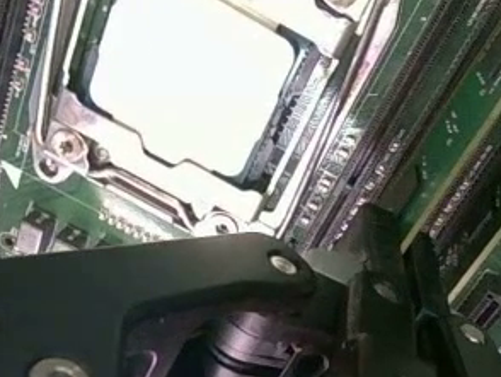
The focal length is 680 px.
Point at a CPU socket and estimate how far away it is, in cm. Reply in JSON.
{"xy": [222, 31], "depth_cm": 15.5}
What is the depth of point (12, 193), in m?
0.195
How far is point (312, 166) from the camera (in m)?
0.173
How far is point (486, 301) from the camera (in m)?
0.179
